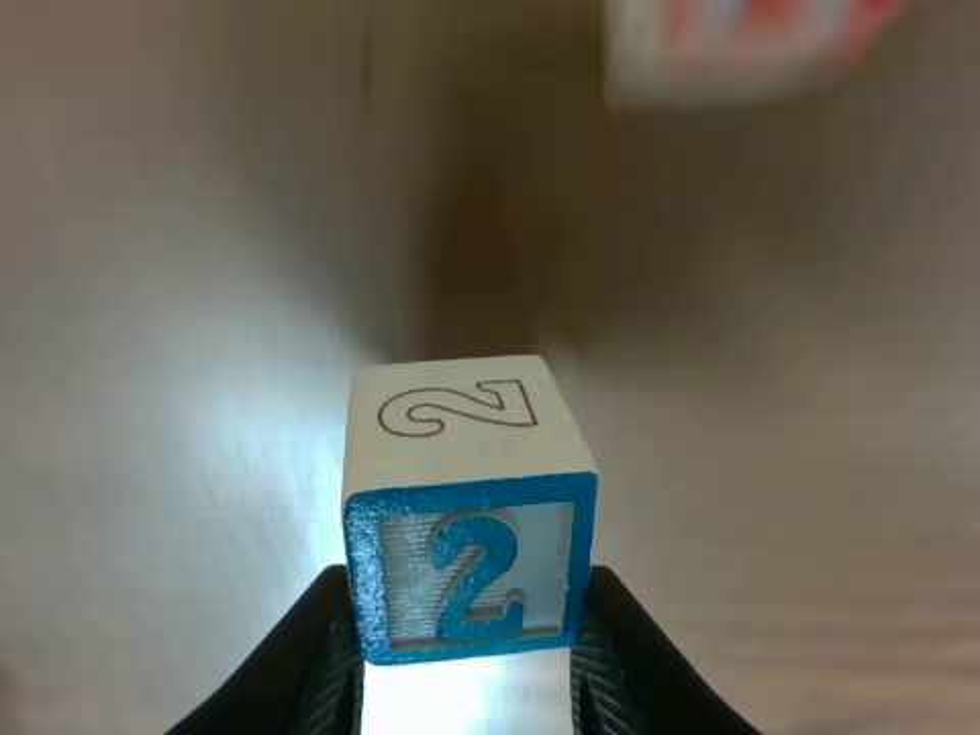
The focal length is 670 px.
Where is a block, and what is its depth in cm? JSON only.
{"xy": [468, 462], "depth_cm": 7.8}
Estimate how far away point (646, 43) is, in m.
0.115
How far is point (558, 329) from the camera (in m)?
0.129
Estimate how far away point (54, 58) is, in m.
0.114
